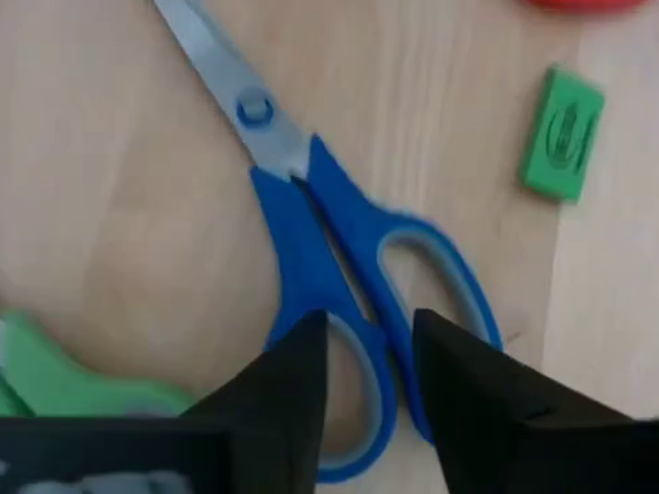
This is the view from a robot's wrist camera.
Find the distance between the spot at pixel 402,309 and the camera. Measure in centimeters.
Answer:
approximately 13.2 centimeters
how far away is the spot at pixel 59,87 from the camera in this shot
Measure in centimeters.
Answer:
approximately 13.0 centimeters
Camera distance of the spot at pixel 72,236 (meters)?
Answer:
approximately 0.124 meters
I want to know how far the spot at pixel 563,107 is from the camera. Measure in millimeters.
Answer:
approximately 151 millimeters
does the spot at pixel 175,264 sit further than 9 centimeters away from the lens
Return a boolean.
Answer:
true
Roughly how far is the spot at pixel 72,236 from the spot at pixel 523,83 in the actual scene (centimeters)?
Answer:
approximately 15.5 centimeters
